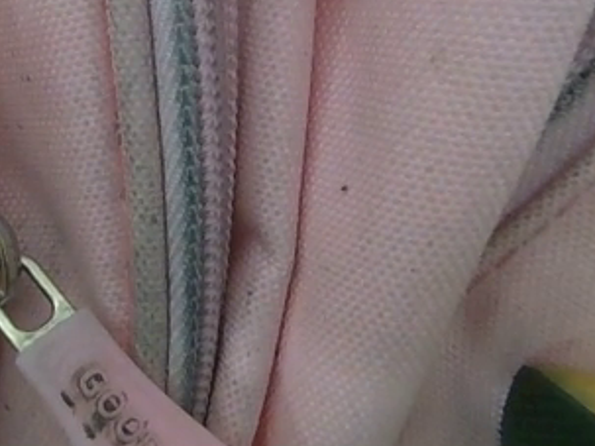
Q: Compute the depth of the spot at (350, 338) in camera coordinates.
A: Around 9.4cm.
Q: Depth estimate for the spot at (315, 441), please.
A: 9.9cm, roughly.
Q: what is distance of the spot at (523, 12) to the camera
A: 8.0cm.
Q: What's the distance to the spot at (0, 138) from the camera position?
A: Somewhere near 9.1cm.
